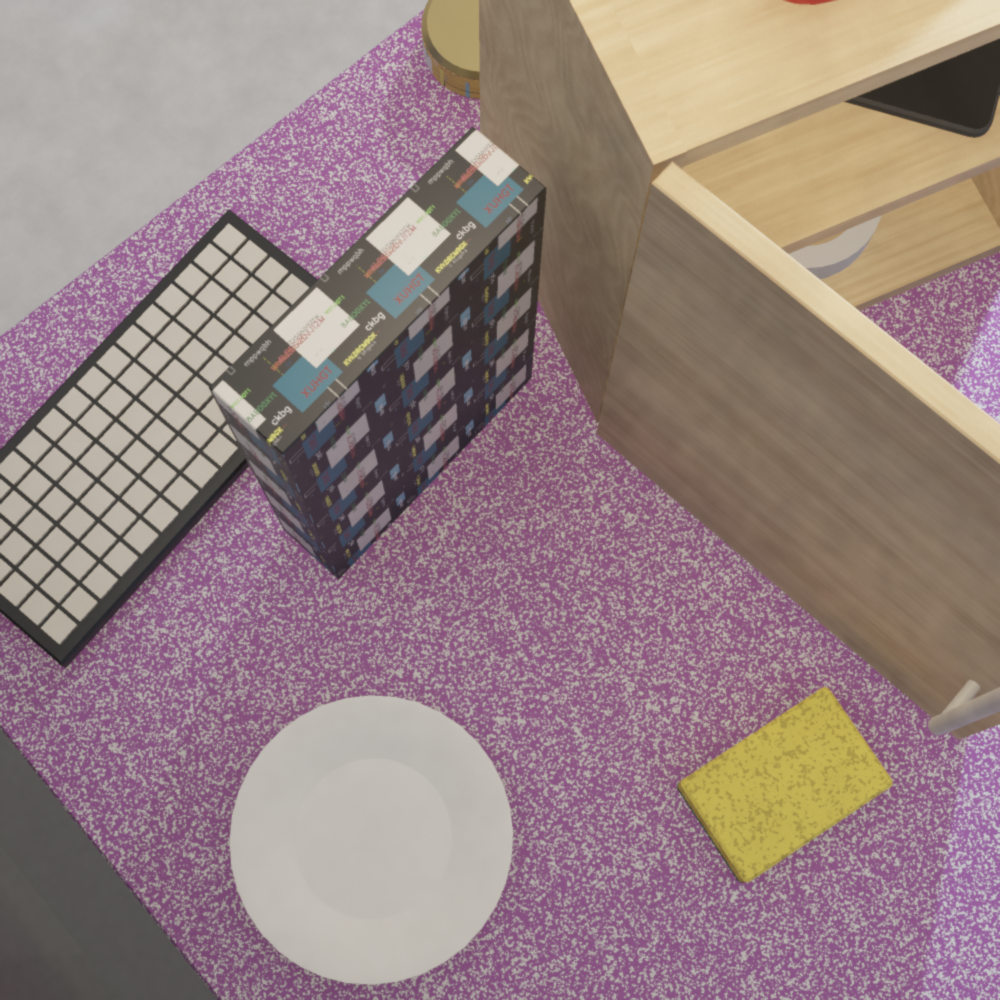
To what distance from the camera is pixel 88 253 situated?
191.5 centimetres

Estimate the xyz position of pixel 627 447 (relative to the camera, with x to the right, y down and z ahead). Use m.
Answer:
(0.083, -0.034, 1.030)

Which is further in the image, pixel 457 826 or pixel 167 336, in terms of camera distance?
pixel 167 336

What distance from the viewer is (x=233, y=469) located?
1.04 meters

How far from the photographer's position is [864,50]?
28.06 inches

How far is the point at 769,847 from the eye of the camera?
38.06 inches

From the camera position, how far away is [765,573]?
3.369ft

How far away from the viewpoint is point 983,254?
108.4 centimetres

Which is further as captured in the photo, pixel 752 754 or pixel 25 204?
pixel 25 204

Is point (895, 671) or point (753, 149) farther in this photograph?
point (895, 671)

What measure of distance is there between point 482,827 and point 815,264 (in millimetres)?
424

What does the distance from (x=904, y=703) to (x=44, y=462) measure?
1.890ft

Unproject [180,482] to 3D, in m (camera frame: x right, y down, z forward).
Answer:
(-0.207, -0.011, 1.032)

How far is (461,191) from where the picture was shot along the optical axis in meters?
0.79

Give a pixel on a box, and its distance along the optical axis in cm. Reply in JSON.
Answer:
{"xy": [394, 354], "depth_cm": 78.3}

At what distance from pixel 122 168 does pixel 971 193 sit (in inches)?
46.33

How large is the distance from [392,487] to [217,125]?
3.681 ft

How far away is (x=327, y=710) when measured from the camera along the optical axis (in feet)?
3.26

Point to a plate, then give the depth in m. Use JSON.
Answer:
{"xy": [371, 840], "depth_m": 0.987}
